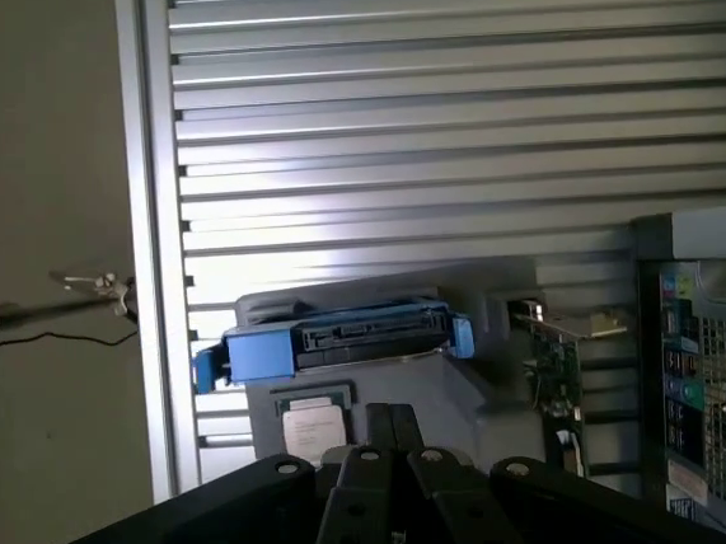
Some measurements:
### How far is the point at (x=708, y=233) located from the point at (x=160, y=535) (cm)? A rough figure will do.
Roughly 31 centimeters.

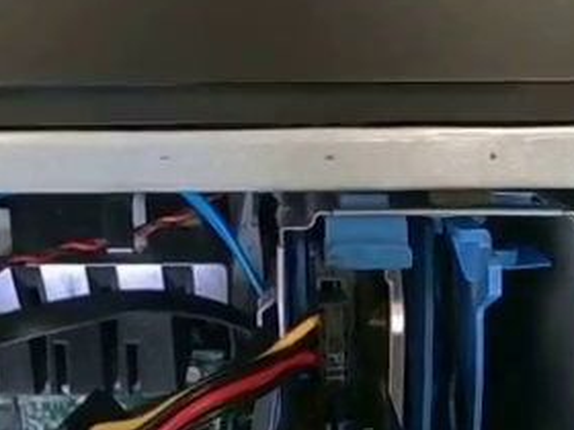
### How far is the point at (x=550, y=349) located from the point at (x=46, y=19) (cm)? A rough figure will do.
Roughly 15 centimeters.

